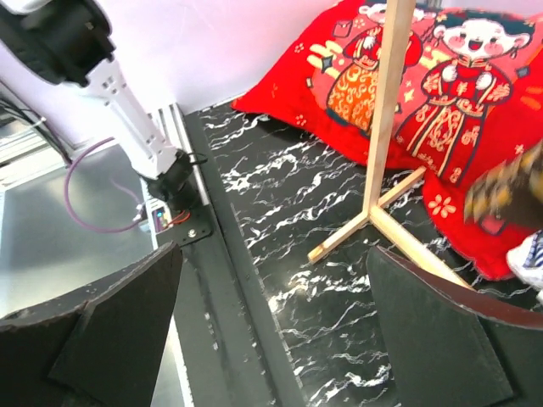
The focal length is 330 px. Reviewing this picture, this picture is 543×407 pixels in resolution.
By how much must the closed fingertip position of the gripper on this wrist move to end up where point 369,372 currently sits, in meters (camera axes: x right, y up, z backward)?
(0.140, -0.222, -0.331)

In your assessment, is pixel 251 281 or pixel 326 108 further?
pixel 326 108

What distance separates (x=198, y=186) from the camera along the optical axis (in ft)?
2.305

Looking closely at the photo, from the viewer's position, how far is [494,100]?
49.8 cm

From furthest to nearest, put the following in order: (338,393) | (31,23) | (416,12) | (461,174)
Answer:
(416,12)
(461,174)
(338,393)
(31,23)

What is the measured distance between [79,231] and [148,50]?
0.424 meters

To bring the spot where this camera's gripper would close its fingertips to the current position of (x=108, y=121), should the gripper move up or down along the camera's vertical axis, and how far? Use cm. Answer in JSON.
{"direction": "up", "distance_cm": 13.6}

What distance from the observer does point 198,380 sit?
514mm

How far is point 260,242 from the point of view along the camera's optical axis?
24.27 inches

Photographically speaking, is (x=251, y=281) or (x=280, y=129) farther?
(x=280, y=129)

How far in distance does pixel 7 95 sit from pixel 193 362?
66.6 cm

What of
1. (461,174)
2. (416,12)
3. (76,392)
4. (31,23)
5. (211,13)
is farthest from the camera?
(211,13)

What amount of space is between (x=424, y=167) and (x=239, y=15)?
516 mm

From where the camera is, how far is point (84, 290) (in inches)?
3.64

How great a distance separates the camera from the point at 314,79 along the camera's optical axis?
652 millimetres

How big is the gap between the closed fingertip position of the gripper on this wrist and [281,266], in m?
0.445

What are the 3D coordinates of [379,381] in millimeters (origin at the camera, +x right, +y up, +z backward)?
(150, -250, -472)

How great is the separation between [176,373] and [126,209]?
1.185 feet

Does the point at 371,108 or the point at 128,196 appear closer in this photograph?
the point at 371,108

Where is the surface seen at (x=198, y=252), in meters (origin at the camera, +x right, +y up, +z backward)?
(-0.143, -0.085, -0.625)

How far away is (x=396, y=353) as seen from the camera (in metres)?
0.111

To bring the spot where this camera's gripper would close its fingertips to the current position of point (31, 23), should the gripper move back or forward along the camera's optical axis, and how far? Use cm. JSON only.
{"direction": "forward", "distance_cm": 18.0}

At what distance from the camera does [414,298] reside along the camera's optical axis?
9.6 centimetres

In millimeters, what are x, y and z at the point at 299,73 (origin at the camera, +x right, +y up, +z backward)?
(49, 272, -673)

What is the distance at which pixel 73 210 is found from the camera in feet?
2.423

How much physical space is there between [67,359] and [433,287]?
9.0cm

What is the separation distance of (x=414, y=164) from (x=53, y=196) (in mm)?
799
